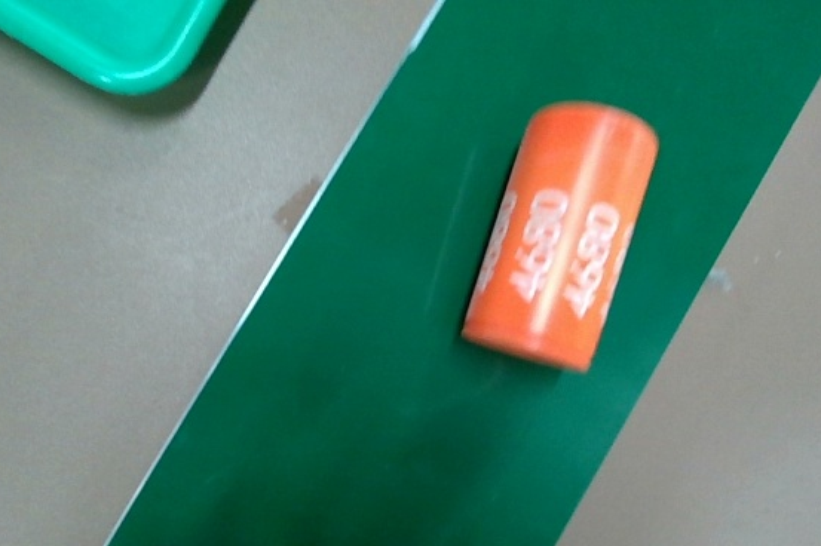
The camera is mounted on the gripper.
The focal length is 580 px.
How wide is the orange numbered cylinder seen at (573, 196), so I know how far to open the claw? 4.5 centimetres, roughly.
